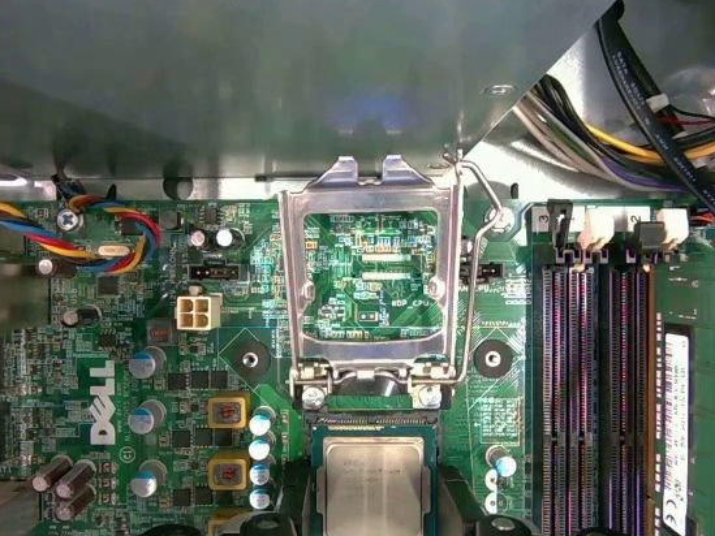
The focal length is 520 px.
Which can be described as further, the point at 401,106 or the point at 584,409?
the point at 584,409

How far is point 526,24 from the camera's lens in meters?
0.069

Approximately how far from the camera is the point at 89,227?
0.519 feet

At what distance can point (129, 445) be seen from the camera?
0.156m

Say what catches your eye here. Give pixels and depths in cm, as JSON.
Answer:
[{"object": "cpu", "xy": [373, 489], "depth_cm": 15.1}, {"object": "green motherboard", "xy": [189, 370], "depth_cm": 15.8}]

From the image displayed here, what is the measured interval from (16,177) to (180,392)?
8.6 cm

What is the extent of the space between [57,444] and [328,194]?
116mm

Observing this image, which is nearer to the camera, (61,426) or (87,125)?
(87,125)

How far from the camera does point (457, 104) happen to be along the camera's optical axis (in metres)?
0.101

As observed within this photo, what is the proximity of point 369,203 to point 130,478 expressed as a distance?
11.2cm

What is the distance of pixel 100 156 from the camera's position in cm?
13.8

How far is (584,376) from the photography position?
15.6cm

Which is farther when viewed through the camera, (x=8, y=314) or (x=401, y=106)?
(x=8, y=314)

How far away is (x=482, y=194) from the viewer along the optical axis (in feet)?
0.544

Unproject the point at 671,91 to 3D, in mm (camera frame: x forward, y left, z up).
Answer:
(175, -105, 59)

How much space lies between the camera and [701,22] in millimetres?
175

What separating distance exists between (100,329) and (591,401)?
0.152 meters

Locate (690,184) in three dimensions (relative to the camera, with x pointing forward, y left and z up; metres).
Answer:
(0.148, -0.095, 0.024)
